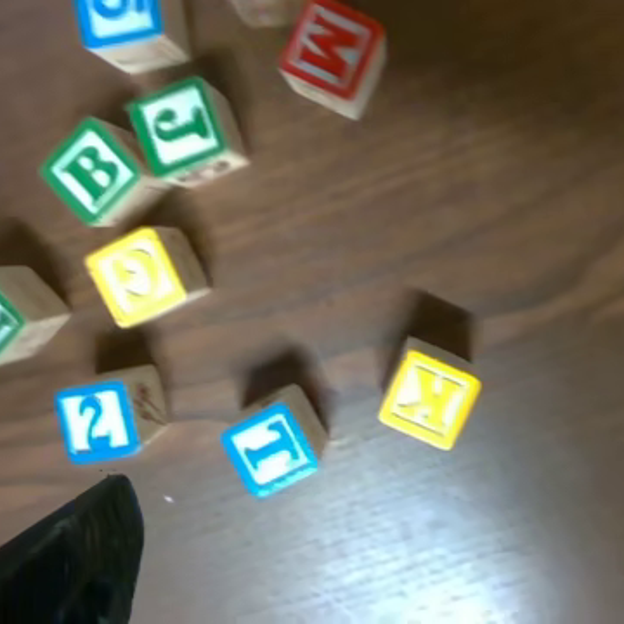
Q: Which would a vertical shutter slit moving right-to-left across the frame expose first, the yellow block @ x=144, y=274 or the blue block @ x=273, y=441?
A: The blue block.
Q: If the image were rotated 180 degrees, which side of the blue block @ x=273, y=441 would the yellow block @ x=144, y=274 be on, left or right?
A: Right.
